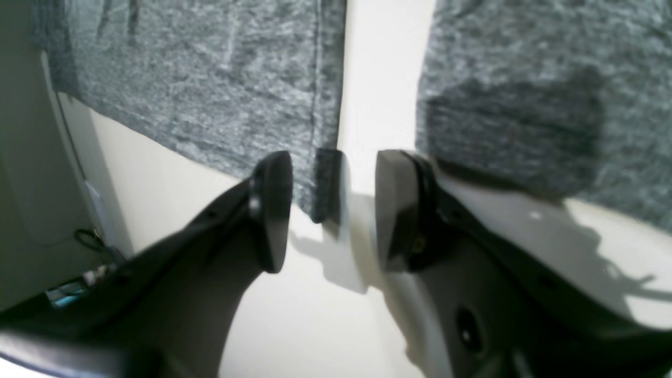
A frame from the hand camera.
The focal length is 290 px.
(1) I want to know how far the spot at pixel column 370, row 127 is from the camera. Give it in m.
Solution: About 0.119m
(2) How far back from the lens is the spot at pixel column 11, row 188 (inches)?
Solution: About 19.7in
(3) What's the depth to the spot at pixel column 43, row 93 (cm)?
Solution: About 48.9cm
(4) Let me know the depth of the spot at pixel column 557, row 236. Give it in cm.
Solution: About 9.2cm
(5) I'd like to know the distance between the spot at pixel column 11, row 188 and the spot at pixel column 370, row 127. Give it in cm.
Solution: About 71.7cm
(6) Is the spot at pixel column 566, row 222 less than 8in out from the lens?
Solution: Yes
